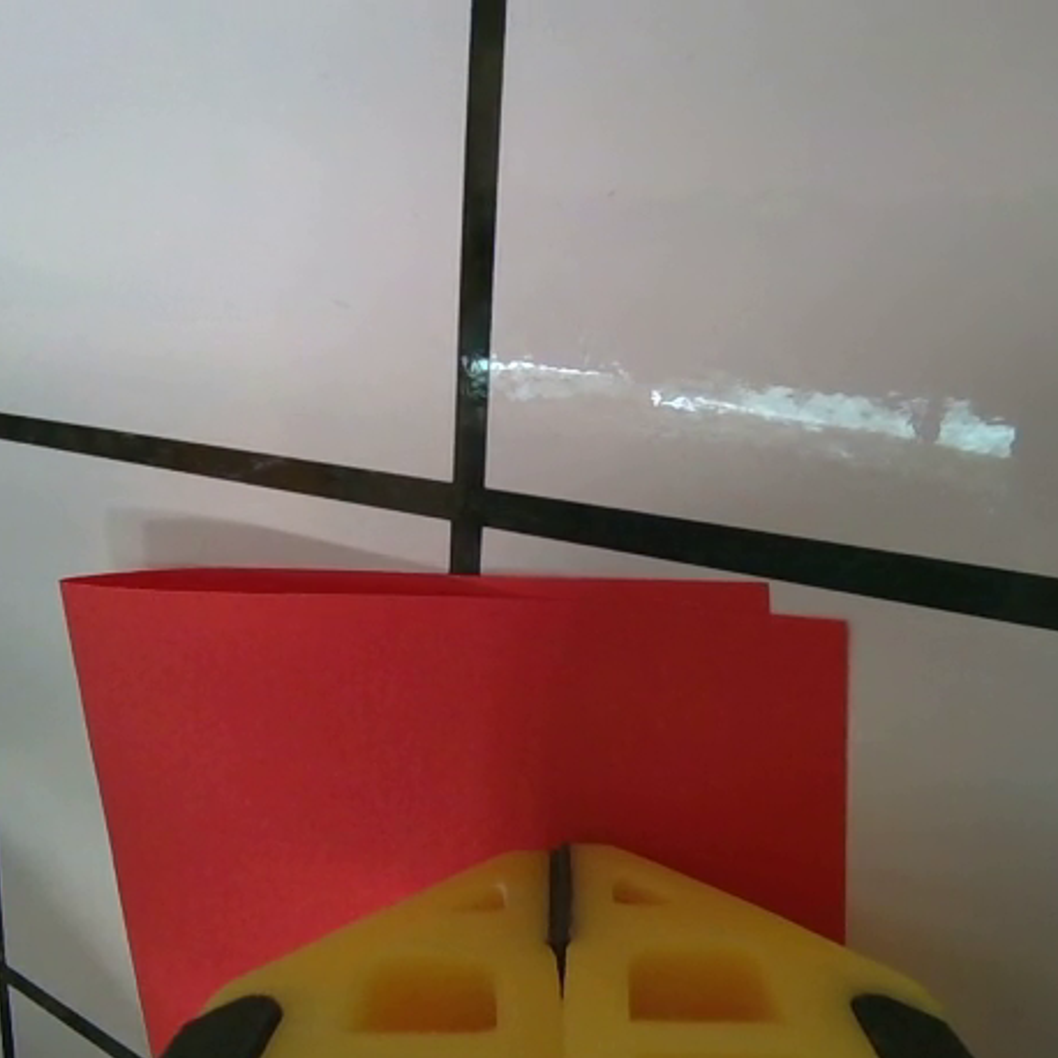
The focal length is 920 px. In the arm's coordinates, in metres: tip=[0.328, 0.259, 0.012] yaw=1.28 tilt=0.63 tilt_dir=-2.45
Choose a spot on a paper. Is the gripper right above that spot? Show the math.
Paper: at (428, 717)
Spot straight below the gripper: (574, 890)
Error right in the picture ≈ -0.015 m
Error up in the picture ≈ 0.018 m
Picture right, in the arm's axes = (cos(yaw), sin(yaw)) = (cos(1.28), sin(1.28)) = (0.287, 0.958)
Picture up, in the arm's axes = (-sin(yaw), cos(yaw)) = (-0.958, 0.287)
Move = error right * picture right + error up * picture up = -0.015 * (0.287, 0.958) + 0.018 * (-0.958, 0.287) = (-0.022, -0.009) m
Goal = tip + move = (0.328, 0.259) + (-0.022, -0.009) = (0.306, 0.250) m
Length of the move = sqrt((-0.022)^2 + (-0.009)^2) = 0.024 m
Lined up (within 0.02 m)? 0.024 >= 0.02, so no
